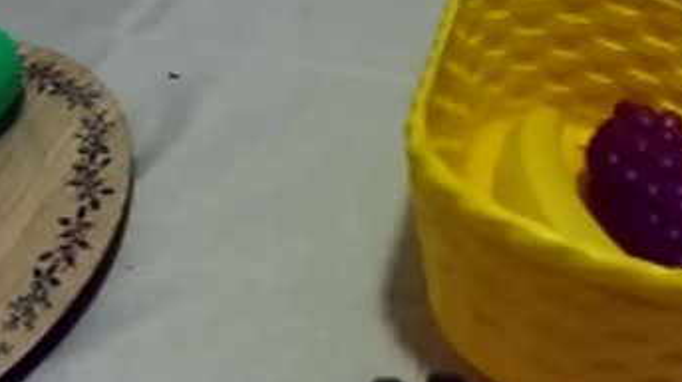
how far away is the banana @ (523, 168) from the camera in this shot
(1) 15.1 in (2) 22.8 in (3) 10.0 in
1
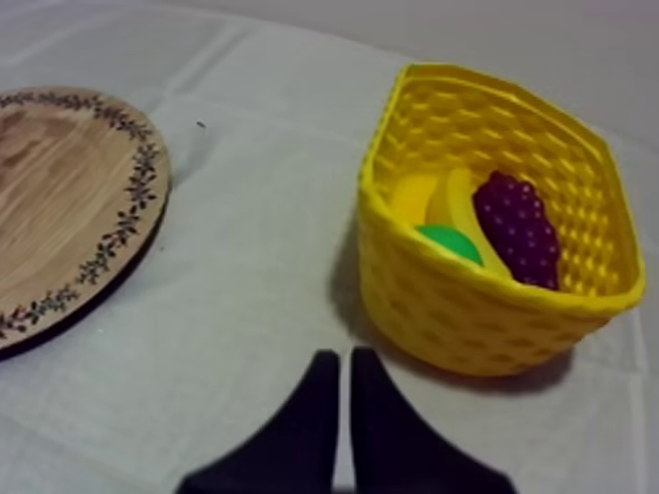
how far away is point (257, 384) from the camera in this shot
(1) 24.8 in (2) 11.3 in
2
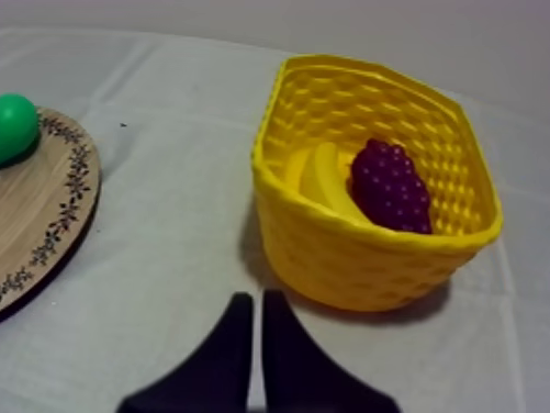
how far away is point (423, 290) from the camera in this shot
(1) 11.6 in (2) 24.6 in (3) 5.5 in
1
